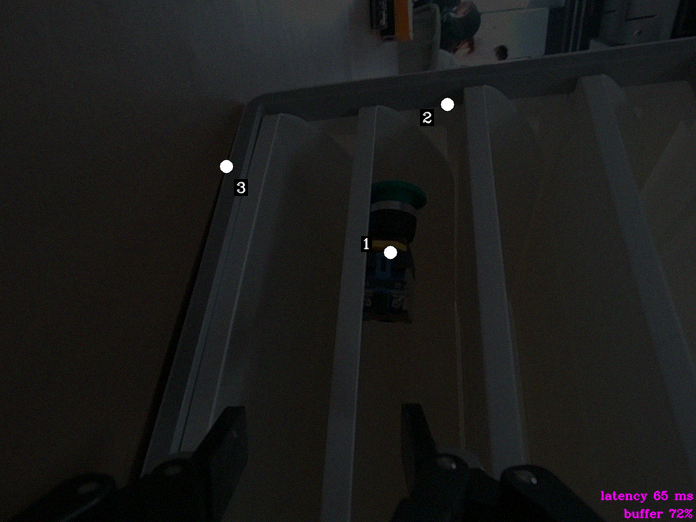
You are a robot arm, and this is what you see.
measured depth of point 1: 23.2 cm
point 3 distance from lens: 26.1 cm
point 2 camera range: 26.9 cm
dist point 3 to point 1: 11.7 cm
